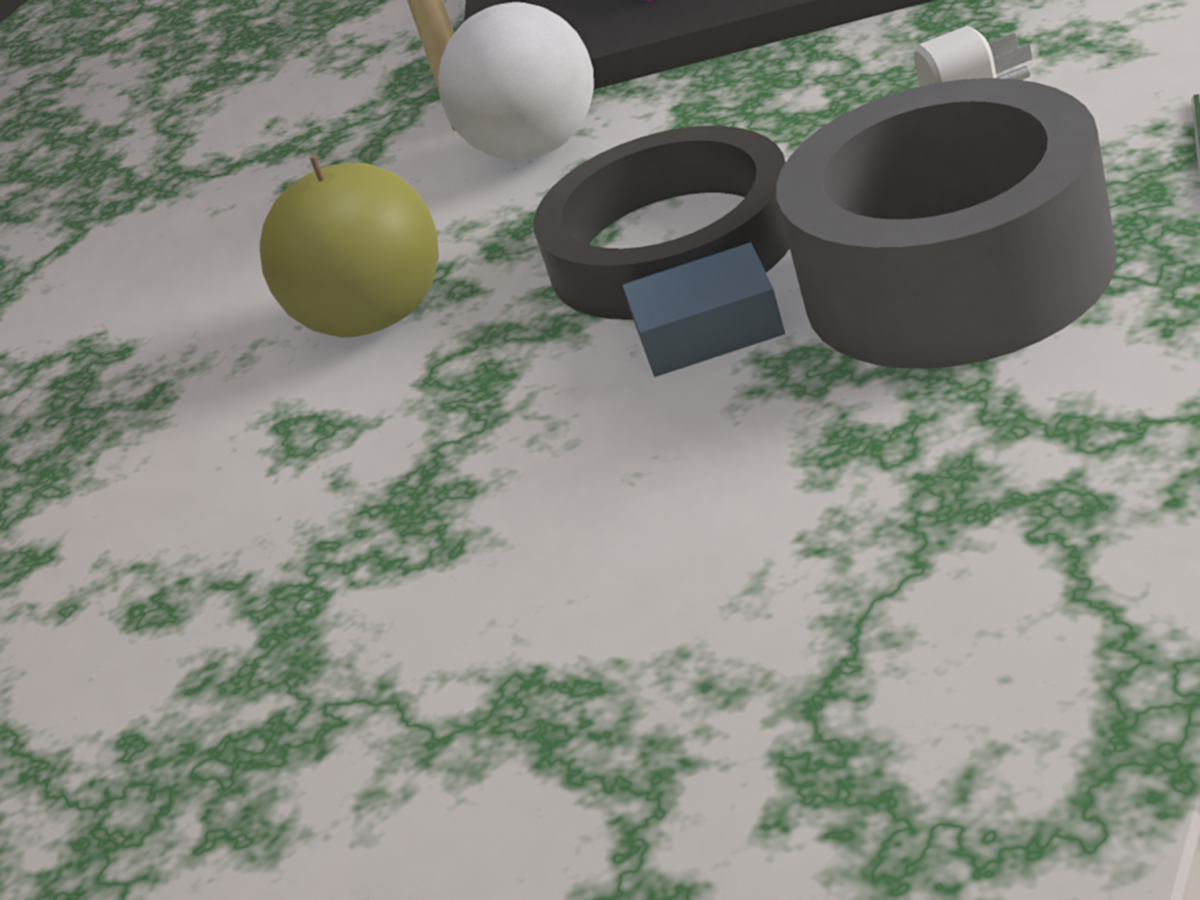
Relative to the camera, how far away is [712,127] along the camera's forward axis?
82.3 cm

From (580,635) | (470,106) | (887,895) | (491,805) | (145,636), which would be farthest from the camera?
(470,106)

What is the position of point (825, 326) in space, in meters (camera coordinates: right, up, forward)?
(0.077, 0.042, 0.717)

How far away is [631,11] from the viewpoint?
3.139ft

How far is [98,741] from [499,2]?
47.8cm

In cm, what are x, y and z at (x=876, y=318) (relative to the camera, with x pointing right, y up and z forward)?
(9.1, 4.3, 69.2)

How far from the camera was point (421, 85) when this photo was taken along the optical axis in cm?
99.1

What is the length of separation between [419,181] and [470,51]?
2.89 inches

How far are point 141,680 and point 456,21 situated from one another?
47.0cm

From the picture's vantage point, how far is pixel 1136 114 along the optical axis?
790 mm

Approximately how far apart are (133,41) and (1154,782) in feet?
2.594

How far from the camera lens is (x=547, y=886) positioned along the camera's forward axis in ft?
1.819

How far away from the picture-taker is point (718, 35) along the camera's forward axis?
92.2 cm

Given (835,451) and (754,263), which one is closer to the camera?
(835,451)

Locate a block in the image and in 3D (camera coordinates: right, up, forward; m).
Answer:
[704, 309], at (0.036, 0.048, 0.726)

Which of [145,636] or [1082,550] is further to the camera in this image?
[145,636]

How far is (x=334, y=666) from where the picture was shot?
0.654 m

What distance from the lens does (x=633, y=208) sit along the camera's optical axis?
83.6 cm
